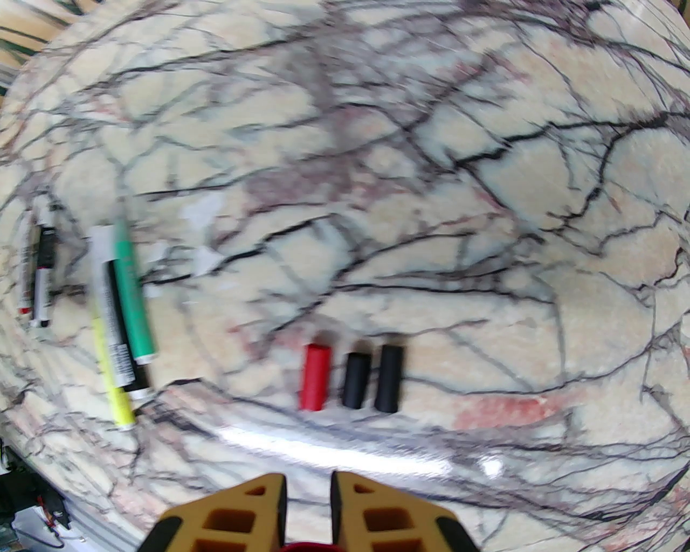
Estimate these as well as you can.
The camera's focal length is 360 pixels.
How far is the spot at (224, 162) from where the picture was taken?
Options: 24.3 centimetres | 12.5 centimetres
24.3 centimetres
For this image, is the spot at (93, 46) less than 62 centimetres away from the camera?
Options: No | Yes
Yes
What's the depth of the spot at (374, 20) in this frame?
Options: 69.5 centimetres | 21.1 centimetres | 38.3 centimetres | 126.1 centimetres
21.1 centimetres
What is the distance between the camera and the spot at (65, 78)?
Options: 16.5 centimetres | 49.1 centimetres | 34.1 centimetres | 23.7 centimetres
34.1 centimetres
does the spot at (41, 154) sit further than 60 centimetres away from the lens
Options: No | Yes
No
